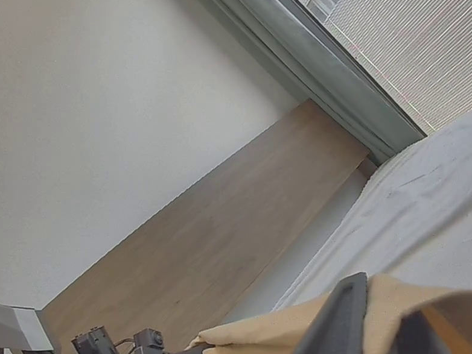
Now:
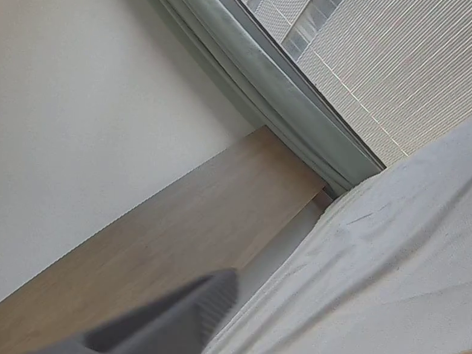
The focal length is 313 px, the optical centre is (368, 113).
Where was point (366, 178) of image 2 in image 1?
[409, 144]
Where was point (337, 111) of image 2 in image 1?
[378, 83]
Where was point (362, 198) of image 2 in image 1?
[409, 163]
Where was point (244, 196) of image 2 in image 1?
[296, 166]
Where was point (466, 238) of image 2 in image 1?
out of view
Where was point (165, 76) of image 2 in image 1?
[209, 57]
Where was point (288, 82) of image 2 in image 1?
[332, 56]
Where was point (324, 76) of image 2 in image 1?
[365, 49]
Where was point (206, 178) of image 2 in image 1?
[260, 151]
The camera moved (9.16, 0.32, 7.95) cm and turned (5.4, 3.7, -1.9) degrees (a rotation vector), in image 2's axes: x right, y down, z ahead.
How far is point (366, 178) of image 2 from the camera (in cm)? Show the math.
In image 1: (409, 144)
Lens distortion: small
With the camera's turn undone = (409, 144) rotated by (-5.4, -3.7, 1.9) degrees = (387, 175)
Shift in x = 387 - 366 = 21 px
Pixels from centre = 387 - 368 = 19 px
Depth = (focal length * move right - pixels from centre * move ahead) / shift = (313 * 9.16 - 19 * 7.95) / 21 = (2867.08 - 151.05) / 21 = 2716.03 / 21 = 129.3 cm
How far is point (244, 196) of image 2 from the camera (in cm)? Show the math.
In image 1: (296, 166)
Lens distortion: too large to triangulate
Estimated depth ~ 112.5 cm
